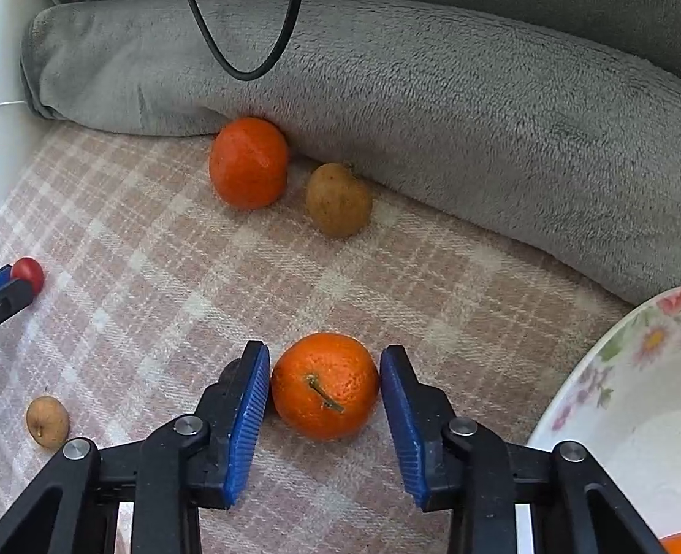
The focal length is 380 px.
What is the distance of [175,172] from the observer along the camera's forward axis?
0.20 m

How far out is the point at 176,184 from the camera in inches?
7.58

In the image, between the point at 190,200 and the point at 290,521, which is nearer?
the point at 290,521

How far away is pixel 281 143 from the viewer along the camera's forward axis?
15.4 cm

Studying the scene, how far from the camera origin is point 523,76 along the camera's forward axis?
0.10 meters

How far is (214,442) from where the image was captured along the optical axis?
76 mm

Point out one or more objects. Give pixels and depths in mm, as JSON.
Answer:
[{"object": "small brown fruit", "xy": [46, 421], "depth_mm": 138}, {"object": "grey rolled blanket", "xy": [441, 74], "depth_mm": 110}, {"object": "tangerine", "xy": [325, 385], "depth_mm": 114}]

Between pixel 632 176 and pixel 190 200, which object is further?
pixel 190 200

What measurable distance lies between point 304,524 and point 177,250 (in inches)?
5.47

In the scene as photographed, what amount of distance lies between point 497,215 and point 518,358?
0.183 ft

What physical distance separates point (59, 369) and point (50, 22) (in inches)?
10.60

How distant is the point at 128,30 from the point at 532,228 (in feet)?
0.85

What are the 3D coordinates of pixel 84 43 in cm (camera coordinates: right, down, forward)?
(-18.8, -17.2, 19.2)

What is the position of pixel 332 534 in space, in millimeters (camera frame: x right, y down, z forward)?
(-2, 98, 120)

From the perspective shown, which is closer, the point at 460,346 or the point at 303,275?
the point at 460,346

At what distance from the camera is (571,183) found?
10.7 cm

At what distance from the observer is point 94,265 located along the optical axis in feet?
0.60

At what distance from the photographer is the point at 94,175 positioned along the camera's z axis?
0.21 m
